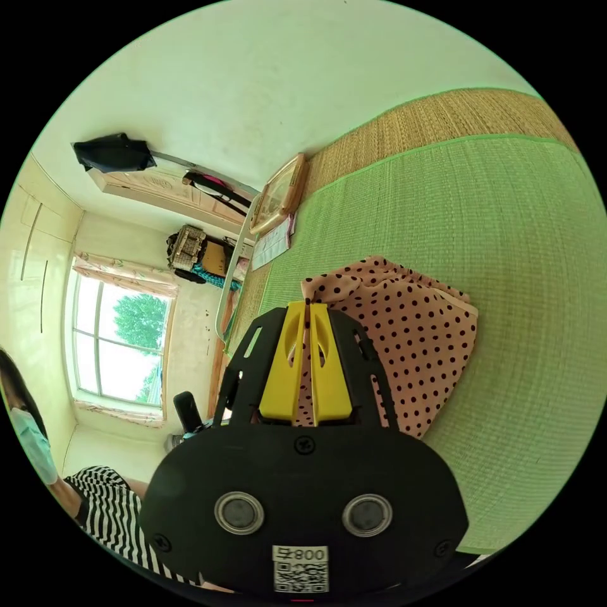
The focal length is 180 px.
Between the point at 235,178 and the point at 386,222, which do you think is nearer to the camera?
the point at 386,222

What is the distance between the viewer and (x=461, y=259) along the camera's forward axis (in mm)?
206

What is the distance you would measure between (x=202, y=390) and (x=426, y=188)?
4.054 m

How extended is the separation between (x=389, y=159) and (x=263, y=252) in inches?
24.87

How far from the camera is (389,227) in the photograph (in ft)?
1.053

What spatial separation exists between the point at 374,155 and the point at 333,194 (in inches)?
6.98

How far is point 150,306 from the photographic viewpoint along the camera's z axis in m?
2.299

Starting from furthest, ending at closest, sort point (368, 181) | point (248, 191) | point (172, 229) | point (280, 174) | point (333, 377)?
point (172, 229), point (248, 191), point (280, 174), point (368, 181), point (333, 377)

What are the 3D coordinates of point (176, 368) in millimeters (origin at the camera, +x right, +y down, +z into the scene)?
(-2393, 1101, 2655)

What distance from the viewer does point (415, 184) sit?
27.5cm

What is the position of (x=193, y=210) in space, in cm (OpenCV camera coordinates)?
(-125.7, -109.4, 158.2)

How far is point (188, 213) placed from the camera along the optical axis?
5.127 feet

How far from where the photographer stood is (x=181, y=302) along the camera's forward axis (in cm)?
253.3

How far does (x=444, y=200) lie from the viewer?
22.8 cm

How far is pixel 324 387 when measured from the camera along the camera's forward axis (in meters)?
0.069

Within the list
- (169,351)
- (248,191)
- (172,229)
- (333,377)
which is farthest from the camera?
(169,351)

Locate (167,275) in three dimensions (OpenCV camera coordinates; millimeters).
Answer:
(-2183, -514, 2286)

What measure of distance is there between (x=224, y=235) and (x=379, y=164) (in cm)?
216.5

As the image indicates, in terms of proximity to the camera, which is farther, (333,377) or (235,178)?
(235,178)

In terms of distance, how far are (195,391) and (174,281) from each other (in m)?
2.137

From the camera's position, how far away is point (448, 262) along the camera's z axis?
222 mm

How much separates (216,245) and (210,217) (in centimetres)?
51.5

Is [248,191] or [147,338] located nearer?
[248,191]
